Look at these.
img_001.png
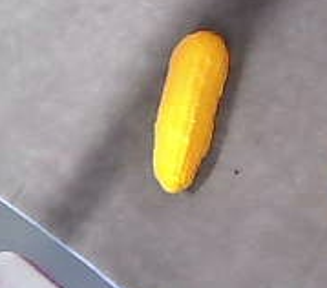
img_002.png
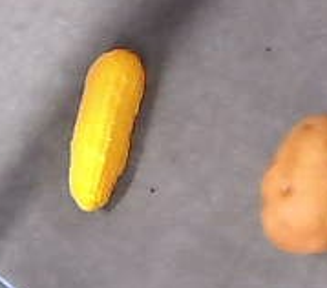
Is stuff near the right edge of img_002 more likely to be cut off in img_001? yes
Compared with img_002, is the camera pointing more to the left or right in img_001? left
